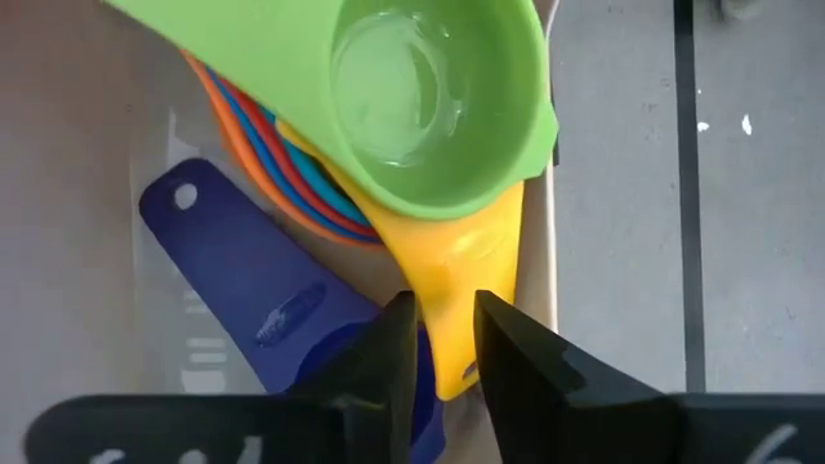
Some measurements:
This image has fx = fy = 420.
* **the yellow handle seen at <459, 290> depth (inches):** 4.5
* **jaw alignment to the yellow handle seen at <459, 290> (inches; use signs: + is right and up):** (+0.1, +0.1)
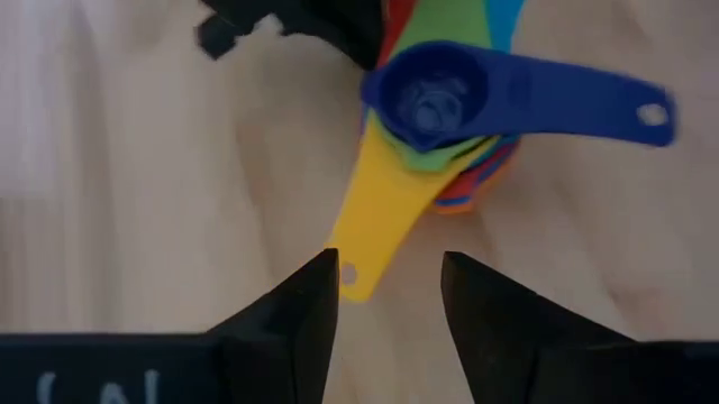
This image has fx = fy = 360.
* **the dark blue cup seen at <433, 100> depth (inches):** 6.3
* **jaw alignment to the dark blue cup seen at <433, 100> (inches; use signs: + is right and up):** (+0.8, +1.7)
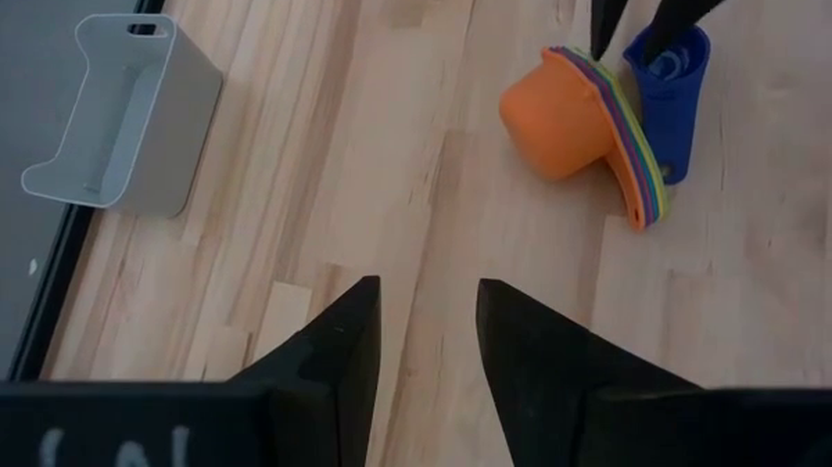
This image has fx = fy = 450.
* **the blue cup seen at <667, 93> depth (inches):** 13.3
* **jaw alignment to the blue cup seen at <667, 93> (inches; use signs: + is right and up):** (+7.8, +1.2)
